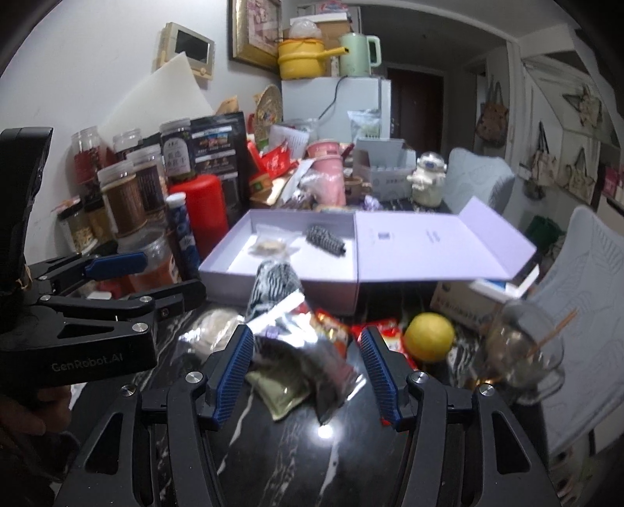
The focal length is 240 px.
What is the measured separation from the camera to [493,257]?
0.937 feet

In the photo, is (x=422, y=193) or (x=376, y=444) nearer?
(x=376, y=444)

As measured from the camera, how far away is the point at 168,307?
111mm

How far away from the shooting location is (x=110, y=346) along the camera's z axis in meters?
0.065

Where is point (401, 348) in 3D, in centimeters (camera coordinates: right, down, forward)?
(11.0, 9.7, 25.5)

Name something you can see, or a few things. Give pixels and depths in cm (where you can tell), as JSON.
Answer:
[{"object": "olive pouch", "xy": [277, 390], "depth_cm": 21.1}, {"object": "box lid", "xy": [429, 246], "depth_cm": 32.7}, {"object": "foil packet", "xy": [308, 351], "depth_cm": 19.6}, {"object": "glass cup", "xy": [523, 363]}, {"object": "striped cloth", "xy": [273, 289], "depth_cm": 24.2}, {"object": "lemon", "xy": [429, 343], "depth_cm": 22.1}]

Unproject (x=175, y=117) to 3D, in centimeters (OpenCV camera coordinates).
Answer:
(-33.5, -38.0, 45.9)

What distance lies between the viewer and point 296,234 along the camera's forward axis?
49.8cm

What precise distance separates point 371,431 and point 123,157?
1.724 feet

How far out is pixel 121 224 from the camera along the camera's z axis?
0.858 feet

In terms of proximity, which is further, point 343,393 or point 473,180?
point 473,180

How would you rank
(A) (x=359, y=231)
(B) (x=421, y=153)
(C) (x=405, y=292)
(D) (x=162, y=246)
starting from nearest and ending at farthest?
(D) (x=162, y=246) < (C) (x=405, y=292) < (A) (x=359, y=231) < (B) (x=421, y=153)

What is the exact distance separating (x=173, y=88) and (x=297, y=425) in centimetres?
72.6

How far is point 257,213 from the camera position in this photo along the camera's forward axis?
1.610ft

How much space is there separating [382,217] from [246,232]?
0.274 m

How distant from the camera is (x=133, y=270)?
16.6 cm

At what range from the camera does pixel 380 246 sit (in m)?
0.340

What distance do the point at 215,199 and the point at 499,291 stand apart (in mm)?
460
